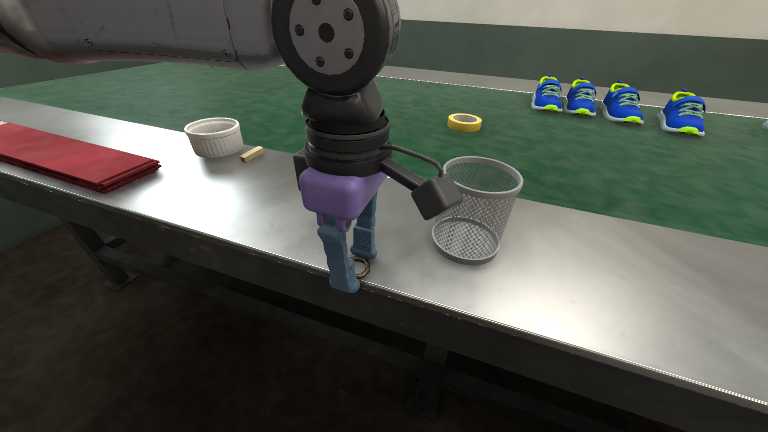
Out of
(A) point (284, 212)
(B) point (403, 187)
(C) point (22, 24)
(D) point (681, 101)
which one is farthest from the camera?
(D) point (681, 101)

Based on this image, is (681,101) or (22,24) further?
(681,101)

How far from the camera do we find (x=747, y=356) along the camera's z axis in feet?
0.825

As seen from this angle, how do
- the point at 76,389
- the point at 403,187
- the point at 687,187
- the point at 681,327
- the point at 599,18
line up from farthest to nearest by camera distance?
1. the point at 599,18
2. the point at 76,389
3. the point at 687,187
4. the point at 403,187
5. the point at 681,327

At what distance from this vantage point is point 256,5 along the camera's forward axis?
160 millimetres

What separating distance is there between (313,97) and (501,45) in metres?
2.347

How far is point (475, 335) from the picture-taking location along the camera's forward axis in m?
0.294

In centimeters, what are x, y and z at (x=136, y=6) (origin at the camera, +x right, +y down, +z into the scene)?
(-14.7, -12.5, 17.1)

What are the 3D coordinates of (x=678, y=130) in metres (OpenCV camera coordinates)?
(0.717, -0.208, 0.699)

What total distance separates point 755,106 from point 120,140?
1820 mm

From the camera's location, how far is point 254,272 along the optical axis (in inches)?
14.65

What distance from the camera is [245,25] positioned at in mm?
167

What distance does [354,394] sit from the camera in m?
0.909

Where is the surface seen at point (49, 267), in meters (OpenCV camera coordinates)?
(-1.494, 0.230, 1.282)

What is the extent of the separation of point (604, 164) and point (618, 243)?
273 mm

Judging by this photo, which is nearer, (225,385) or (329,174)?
(329,174)

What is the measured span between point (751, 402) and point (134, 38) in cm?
51.6

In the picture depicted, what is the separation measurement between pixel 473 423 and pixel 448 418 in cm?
7.4

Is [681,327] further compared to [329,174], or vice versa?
[681,327]

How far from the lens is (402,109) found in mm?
812

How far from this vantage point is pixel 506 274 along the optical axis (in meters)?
0.319

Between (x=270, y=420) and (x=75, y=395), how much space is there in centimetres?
61.6

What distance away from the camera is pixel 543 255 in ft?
1.135
